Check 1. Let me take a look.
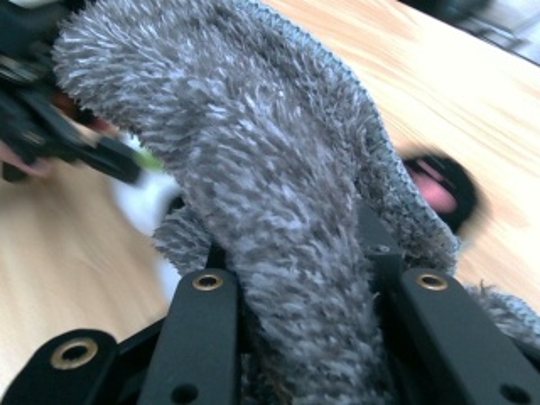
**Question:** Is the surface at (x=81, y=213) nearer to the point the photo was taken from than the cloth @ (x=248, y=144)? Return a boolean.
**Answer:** false

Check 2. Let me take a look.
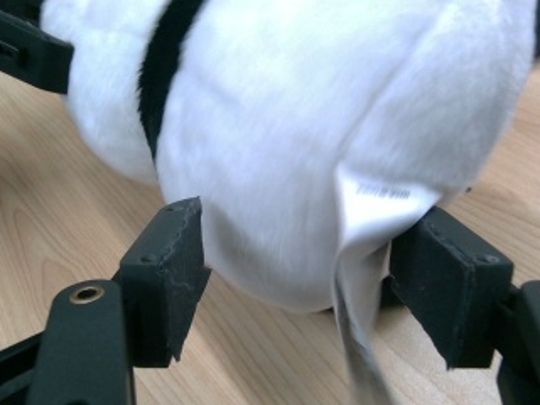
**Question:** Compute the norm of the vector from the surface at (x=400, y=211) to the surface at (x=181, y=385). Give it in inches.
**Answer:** 5.7

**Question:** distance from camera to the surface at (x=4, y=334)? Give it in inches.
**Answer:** 8.3

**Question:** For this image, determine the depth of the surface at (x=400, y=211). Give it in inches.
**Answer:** 3.8

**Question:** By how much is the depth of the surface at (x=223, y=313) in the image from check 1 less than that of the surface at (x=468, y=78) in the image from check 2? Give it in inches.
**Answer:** 1.1

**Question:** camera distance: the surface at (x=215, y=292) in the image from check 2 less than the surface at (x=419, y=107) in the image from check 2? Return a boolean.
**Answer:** false

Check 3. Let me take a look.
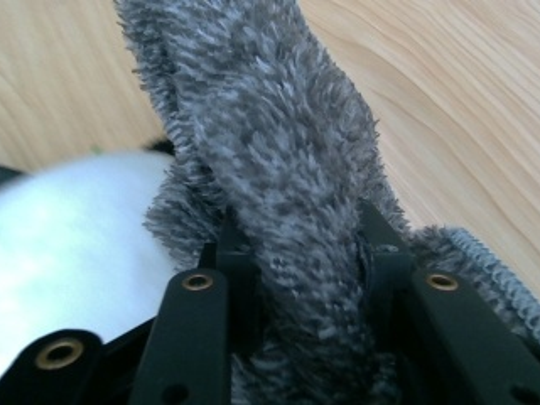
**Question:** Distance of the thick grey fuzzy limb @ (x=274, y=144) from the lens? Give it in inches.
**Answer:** 3.3

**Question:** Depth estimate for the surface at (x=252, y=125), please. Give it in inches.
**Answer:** 3.4

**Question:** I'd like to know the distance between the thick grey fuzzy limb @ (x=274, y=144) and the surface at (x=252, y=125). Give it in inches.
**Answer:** 0.3

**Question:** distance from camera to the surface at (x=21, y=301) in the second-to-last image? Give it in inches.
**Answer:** 8.7

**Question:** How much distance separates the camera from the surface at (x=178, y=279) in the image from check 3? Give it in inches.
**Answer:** 2.8

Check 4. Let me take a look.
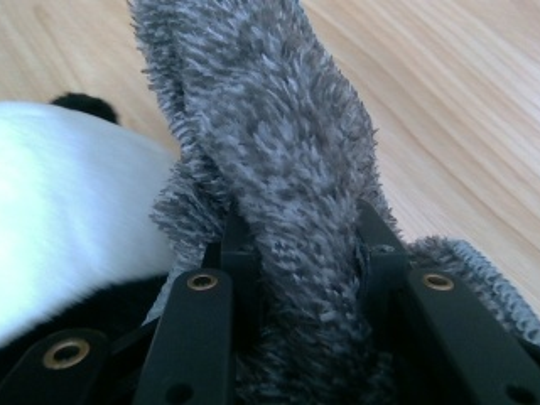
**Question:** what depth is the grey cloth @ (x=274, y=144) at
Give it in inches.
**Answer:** 3.3

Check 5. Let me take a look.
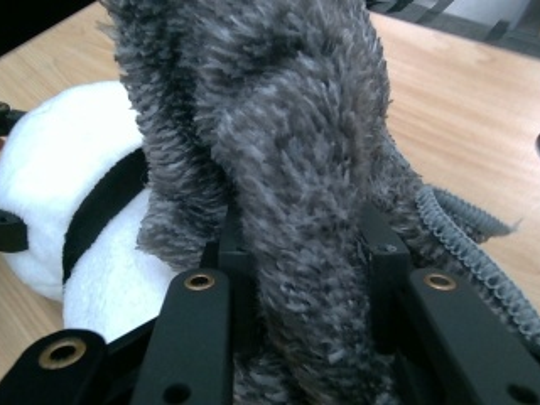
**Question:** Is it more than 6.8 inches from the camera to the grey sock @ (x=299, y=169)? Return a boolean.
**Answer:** false

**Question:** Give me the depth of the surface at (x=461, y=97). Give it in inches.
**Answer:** 11.8

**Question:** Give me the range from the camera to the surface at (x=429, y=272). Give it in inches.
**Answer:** 2.9

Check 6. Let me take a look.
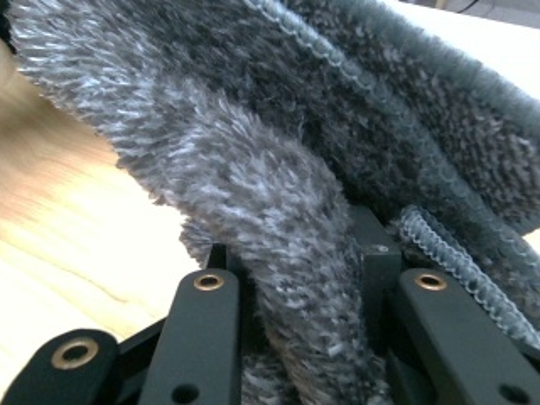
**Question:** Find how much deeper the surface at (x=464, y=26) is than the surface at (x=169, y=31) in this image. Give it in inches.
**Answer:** 8.8

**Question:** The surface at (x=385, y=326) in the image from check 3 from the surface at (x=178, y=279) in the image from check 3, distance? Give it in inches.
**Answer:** 1.7

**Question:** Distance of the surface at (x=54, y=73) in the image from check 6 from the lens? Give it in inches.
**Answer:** 3.3

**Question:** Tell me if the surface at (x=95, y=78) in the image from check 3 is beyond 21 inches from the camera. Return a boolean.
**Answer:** false

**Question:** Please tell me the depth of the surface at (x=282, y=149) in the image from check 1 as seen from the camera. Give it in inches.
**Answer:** 3.3

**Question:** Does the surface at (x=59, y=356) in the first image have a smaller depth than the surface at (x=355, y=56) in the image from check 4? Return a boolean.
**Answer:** true

